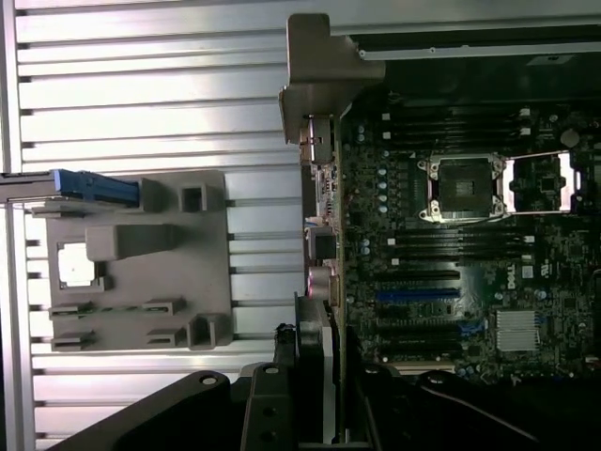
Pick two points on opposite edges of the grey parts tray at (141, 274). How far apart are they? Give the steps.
Actual span ≈ 21.6 cm
Edges: (50, 269), (228, 258)
Span in the image = √((228 - 50)² + (269 - 258)²) = 178 px
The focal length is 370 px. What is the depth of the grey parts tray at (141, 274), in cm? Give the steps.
Depth = focal length · actual span / span in the image = 370 · 21.6 / 178 = 44.9 cm
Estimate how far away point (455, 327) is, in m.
0.411
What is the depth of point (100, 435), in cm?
7.5
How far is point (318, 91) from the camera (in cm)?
10.9
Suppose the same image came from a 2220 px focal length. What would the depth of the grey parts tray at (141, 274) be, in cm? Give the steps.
Depth = focal length · actual span / span in the image = 2220 · 21.6 / 178 = 269.4 cm
